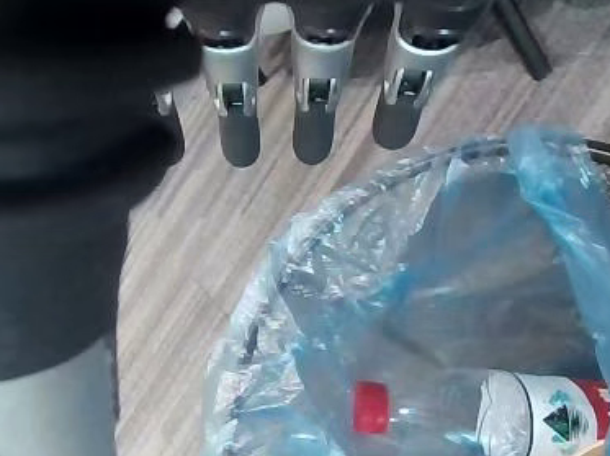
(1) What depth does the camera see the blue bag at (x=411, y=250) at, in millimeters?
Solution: 227 mm
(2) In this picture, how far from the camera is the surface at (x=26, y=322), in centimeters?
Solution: 5.5 cm
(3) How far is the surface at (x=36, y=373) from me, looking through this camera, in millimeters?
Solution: 60 mm
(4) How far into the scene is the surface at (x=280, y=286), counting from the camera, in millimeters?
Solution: 237 mm
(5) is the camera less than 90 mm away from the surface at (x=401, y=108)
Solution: no
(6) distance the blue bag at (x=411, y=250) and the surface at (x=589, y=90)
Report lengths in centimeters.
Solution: 40.6 cm
